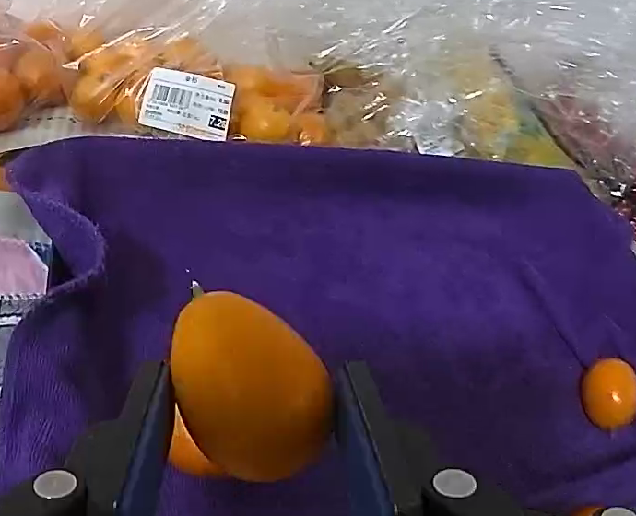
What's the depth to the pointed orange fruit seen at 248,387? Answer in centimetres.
approximately 10.3 centimetres

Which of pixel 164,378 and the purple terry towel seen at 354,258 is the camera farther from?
the purple terry towel seen at 354,258

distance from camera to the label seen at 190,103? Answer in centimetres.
approximately 31.8 centimetres

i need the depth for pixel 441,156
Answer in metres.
approximately 0.333 metres

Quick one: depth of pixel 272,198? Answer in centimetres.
approximately 30.2 centimetres

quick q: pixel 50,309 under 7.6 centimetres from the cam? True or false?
false

